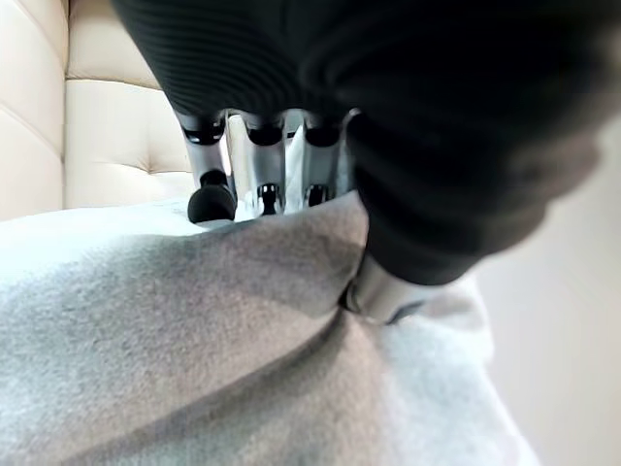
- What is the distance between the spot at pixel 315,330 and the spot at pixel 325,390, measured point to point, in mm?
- 18 millimetres
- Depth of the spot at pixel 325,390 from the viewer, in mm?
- 94 millimetres
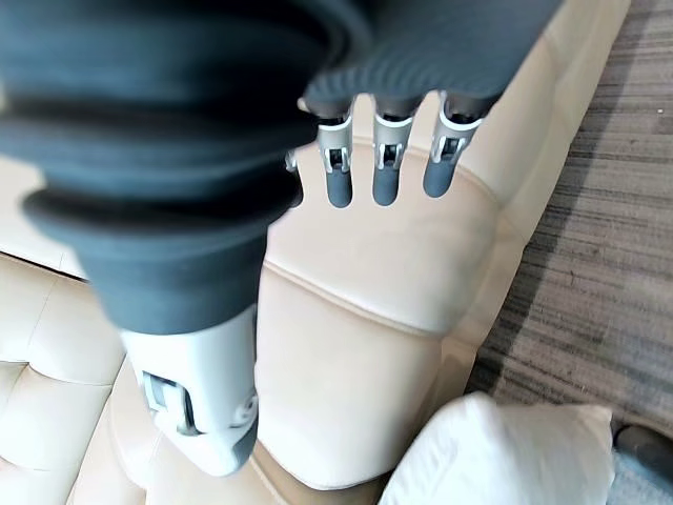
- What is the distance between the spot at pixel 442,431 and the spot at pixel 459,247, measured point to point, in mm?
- 181 millimetres
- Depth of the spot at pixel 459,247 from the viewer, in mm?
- 353 millimetres
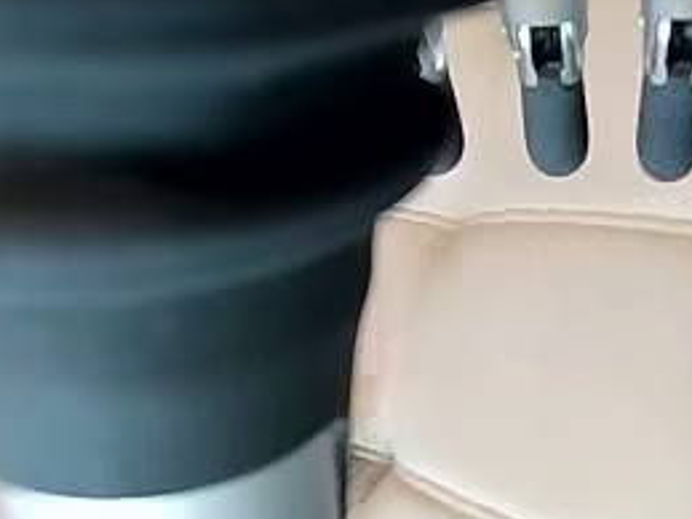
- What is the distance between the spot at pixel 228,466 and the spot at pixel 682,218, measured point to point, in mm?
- 408 millimetres
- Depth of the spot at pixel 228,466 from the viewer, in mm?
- 62 millimetres
